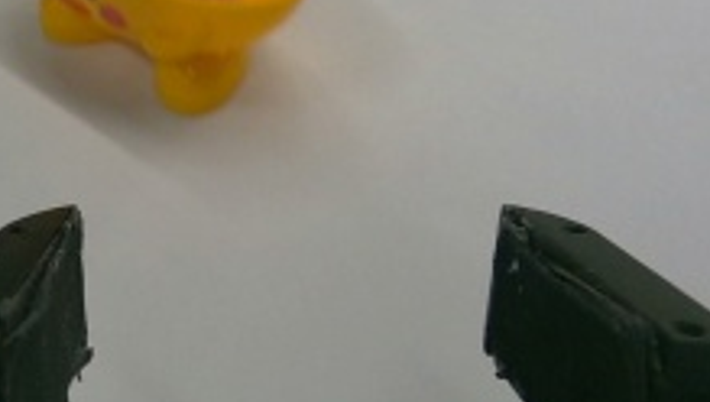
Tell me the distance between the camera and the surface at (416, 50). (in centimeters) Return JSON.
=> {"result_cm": 27.8}
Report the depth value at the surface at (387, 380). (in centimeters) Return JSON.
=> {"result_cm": 19.6}
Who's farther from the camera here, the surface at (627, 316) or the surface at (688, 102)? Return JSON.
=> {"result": "surface at (688, 102)"}
